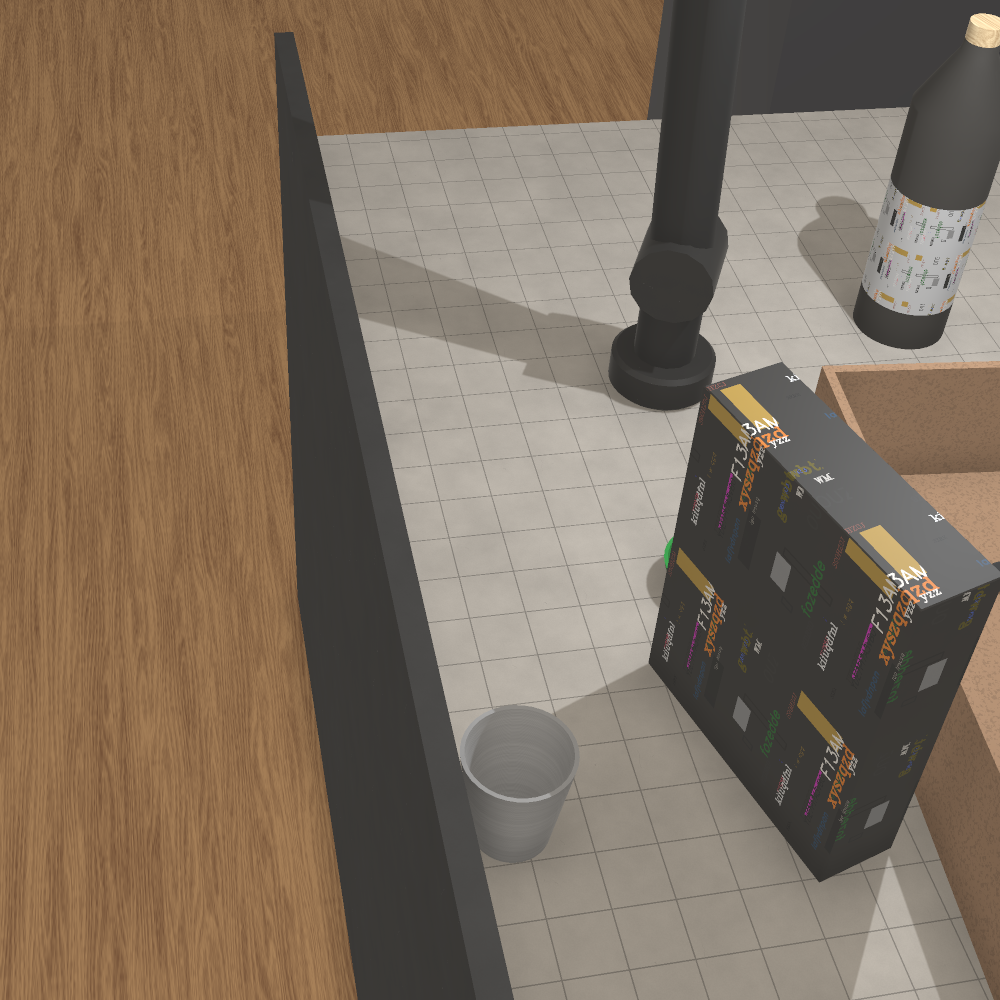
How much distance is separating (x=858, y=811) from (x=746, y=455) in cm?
24.0

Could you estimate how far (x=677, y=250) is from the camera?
1.254m

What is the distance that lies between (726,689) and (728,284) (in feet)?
1.907

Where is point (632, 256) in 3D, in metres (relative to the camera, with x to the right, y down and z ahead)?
(0.134, -0.246, 1.535)

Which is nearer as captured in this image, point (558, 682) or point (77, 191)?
point (558, 682)

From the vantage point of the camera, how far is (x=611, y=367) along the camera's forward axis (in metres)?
1.372

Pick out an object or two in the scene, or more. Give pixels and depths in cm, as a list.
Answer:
- cup (517, 769): 102.9 cm

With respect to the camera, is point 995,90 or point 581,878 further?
point 995,90

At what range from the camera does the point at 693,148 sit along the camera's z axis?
1199 mm

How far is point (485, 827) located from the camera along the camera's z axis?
3.228 ft

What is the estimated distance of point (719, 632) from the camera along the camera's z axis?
1033mm

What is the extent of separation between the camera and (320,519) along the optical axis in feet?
5.231

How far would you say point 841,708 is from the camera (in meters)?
0.927

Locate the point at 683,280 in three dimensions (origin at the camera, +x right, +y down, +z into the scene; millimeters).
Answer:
(153, -183, 1269)

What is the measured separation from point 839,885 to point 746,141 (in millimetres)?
967

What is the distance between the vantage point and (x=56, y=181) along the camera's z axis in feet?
9.569

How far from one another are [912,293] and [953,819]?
1.879ft

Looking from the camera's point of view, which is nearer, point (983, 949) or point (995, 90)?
point (983, 949)
